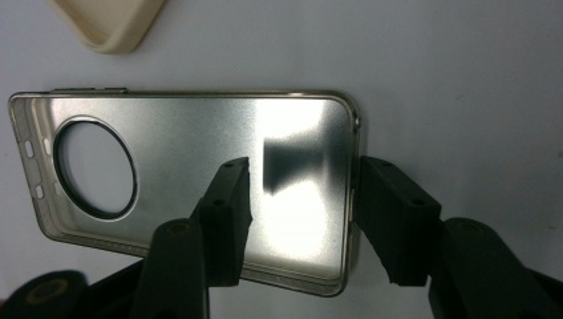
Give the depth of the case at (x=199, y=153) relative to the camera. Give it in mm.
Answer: Approximately 132 mm.
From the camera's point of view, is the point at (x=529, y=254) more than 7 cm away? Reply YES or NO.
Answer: YES.
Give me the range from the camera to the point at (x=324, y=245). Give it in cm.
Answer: Approximately 12.3 cm.
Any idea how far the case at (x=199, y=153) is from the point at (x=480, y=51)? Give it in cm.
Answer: Approximately 11.2 cm.
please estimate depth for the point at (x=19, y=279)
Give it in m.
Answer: Approximately 0.219 m.
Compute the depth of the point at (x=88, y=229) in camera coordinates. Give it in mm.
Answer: Approximately 173 mm.
